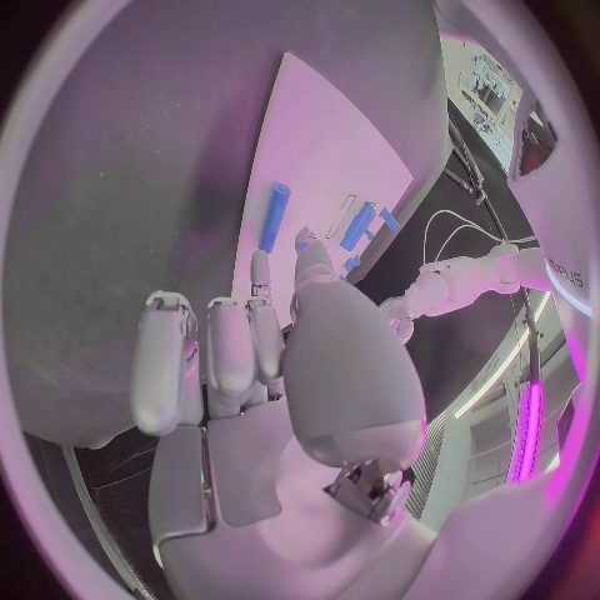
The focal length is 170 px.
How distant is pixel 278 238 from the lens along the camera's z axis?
0.541 feet

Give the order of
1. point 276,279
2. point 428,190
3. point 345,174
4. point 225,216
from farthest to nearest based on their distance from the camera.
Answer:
point 428,190
point 276,279
point 345,174
point 225,216

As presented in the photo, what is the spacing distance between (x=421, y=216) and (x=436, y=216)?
70 mm

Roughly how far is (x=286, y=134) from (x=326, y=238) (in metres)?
0.135

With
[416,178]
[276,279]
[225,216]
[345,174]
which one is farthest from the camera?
[416,178]

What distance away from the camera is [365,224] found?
0.673 feet

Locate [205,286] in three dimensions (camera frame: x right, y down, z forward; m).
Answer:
(-0.084, -0.009, 0.148)

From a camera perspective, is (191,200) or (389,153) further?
(389,153)

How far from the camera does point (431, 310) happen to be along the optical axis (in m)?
0.332

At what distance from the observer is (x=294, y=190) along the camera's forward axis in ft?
0.432

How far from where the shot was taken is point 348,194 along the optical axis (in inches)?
7.17

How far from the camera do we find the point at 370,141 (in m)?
0.139

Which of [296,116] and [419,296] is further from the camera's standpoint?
[419,296]

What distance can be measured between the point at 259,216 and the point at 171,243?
0.069 m

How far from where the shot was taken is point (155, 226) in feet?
0.257

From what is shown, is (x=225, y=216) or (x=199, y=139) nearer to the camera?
(x=199, y=139)

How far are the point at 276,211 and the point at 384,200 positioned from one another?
0.831 ft

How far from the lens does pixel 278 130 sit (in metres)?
0.086

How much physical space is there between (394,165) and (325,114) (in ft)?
0.594

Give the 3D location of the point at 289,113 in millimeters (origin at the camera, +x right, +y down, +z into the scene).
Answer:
(-3, -92, 80)

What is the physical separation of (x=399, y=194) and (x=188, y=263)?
398 mm

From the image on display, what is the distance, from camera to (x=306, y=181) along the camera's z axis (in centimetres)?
13.3

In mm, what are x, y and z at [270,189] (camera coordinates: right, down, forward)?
(-17, -66, 116)
